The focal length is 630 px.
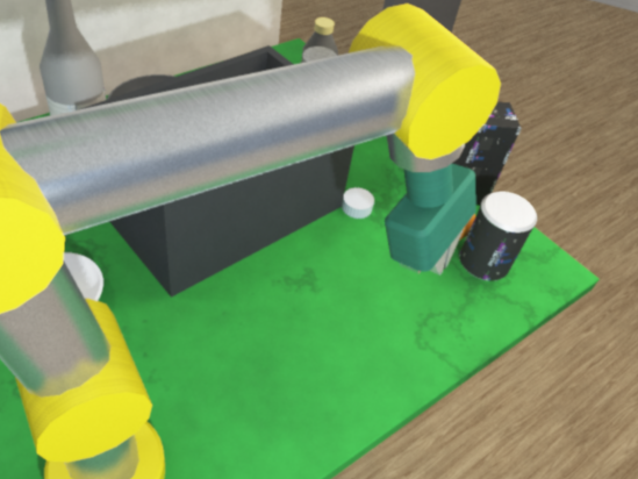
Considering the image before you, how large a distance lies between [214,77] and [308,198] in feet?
0.70

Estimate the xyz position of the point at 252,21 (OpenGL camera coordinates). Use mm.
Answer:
(-135, 445, -1280)

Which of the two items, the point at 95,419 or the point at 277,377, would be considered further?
the point at 277,377

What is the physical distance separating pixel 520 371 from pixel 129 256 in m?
1.32

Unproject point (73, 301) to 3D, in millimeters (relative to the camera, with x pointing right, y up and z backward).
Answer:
(-161, -41, -406)

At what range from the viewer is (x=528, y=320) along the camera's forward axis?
0.86 meters

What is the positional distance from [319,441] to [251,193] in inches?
12.03

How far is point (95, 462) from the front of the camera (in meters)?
0.54

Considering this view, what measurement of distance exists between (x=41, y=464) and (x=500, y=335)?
572 mm

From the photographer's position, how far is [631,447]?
5.556 ft

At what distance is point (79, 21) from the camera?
104.4 cm

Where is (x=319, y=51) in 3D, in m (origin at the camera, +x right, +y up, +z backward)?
(0.000, 0.291, -0.975)

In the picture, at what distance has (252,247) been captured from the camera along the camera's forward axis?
861 mm

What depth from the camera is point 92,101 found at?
0.82m

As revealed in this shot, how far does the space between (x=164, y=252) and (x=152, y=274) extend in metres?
0.09

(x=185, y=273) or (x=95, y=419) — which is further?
(x=185, y=273)

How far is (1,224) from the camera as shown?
0.979ft

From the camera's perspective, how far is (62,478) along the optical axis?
0.60m

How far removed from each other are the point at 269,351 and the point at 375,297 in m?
0.17

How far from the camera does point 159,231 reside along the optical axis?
73.1 centimetres
